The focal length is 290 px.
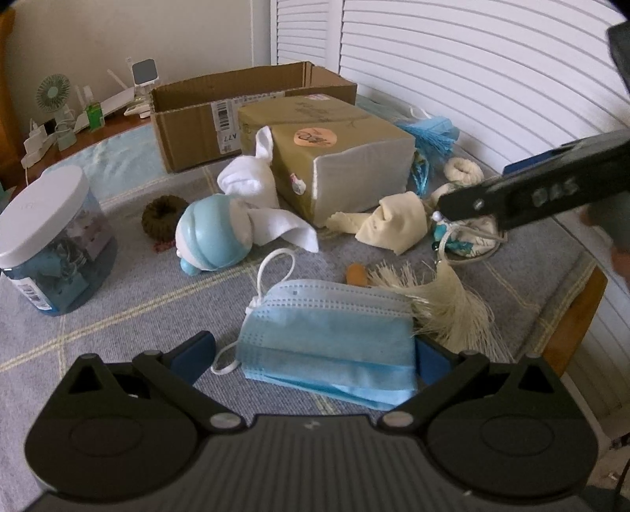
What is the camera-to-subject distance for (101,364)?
7.2 cm

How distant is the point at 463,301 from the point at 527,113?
0.266m

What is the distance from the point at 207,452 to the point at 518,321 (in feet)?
0.632

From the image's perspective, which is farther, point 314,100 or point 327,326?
point 314,100

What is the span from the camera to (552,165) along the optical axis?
86mm

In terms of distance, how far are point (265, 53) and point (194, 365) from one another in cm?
103.9

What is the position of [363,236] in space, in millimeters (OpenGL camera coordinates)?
(35, 19, -195)

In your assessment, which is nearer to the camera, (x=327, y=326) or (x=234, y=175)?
(x=327, y=326)

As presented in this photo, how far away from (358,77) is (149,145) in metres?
0.393

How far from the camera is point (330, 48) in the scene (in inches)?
19.25

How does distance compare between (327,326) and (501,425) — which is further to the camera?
(327,326)

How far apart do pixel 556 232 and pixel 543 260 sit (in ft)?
0.218

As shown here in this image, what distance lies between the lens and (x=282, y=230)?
0.575ft

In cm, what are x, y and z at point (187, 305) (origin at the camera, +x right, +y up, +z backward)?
(-7.6, -2.5, -16.8)

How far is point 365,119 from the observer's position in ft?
0.702

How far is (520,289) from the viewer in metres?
0.176

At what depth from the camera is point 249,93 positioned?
353 millimetres

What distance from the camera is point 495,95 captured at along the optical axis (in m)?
0.263

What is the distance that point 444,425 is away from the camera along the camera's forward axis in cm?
5.4

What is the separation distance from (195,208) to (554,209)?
0.184 m

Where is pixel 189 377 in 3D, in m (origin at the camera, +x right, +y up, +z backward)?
(-0.050, -0.046, -0.107)

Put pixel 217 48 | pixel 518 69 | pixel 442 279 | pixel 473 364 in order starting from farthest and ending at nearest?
pixel 217 48, pixel 518 69, pixel 442 279, pixel 473 364

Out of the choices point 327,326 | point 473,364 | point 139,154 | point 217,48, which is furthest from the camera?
point 217,48
